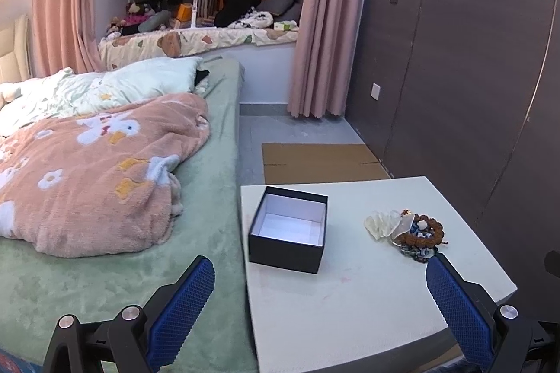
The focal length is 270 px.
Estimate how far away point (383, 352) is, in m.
0.28
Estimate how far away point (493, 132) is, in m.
0.78
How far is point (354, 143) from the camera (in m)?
1.78
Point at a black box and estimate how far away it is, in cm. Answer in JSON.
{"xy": [288, 224], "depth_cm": 45.5}
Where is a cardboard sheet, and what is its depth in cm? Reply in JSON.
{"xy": [288, 164], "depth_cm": 146.2}
